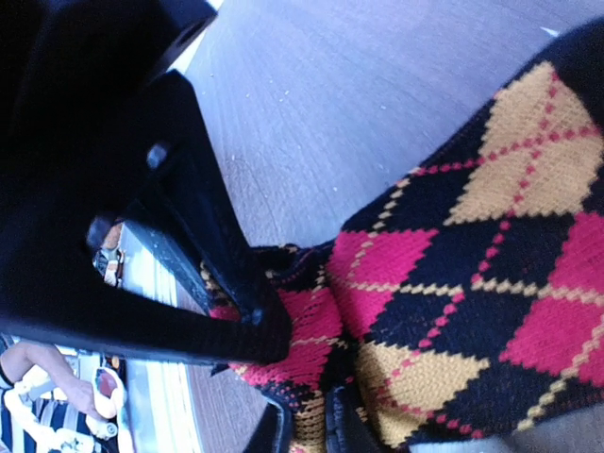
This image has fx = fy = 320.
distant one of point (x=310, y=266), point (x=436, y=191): Point (x=310, y=266).
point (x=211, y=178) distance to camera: 7.3 cm.
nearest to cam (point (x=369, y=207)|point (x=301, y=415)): Point (x=301, y=415).
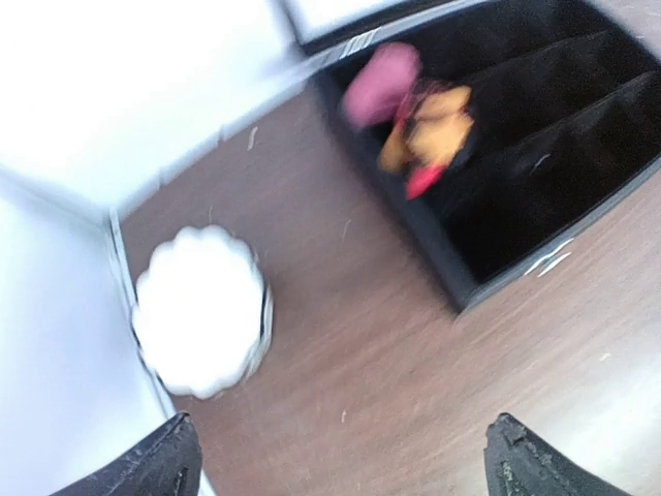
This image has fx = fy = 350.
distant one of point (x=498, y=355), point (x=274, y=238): Point (x=274, y=238).
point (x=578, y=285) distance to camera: 25.0 cm.
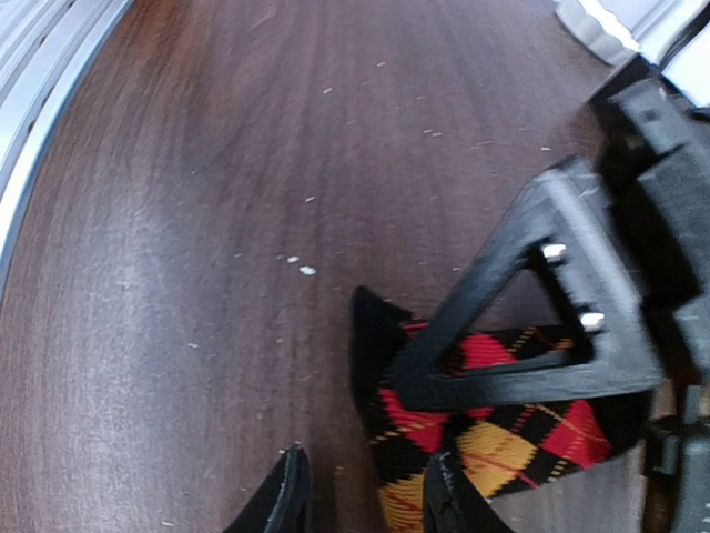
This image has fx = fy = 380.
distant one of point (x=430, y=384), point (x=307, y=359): Point (x=307, y=359).
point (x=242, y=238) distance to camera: 14.1 cm.
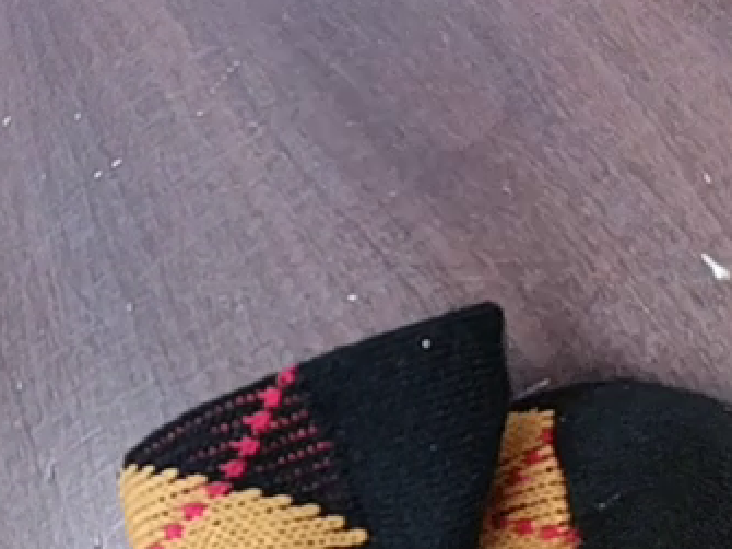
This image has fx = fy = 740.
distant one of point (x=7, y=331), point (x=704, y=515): Point (x=7, y=331).
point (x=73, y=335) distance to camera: 15.4 cm.
